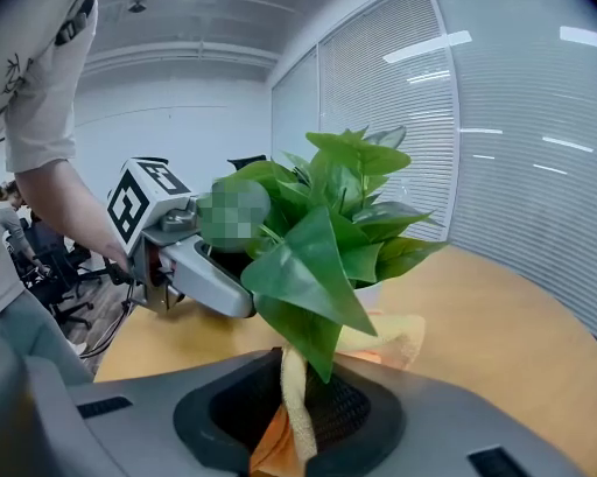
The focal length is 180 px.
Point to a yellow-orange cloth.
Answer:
(293, 419)

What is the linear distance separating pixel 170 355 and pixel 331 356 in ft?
0.62

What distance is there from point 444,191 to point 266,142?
2.28m

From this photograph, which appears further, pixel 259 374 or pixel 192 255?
pixel 192 255

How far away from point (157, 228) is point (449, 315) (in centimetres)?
38.9

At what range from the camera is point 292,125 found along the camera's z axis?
6.031 ft

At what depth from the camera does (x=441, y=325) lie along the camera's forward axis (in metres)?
0.19

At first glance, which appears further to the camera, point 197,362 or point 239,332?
point 239,332

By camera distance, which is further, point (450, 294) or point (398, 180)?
point (398, 180)

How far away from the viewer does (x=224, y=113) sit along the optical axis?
2.11m

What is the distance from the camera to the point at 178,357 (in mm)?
144

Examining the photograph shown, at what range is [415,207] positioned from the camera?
2.790ft

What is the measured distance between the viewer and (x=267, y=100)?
7.368 ft

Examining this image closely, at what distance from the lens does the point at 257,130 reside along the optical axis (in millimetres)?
2275

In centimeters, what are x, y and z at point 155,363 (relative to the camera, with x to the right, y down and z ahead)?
(-15.6, 13.0, 12.9)

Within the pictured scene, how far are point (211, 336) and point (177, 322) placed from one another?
0.202 feet

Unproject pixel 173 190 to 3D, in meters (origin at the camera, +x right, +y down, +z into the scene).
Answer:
(-0.126, -0.052, 0.157)

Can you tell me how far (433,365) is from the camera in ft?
0.42
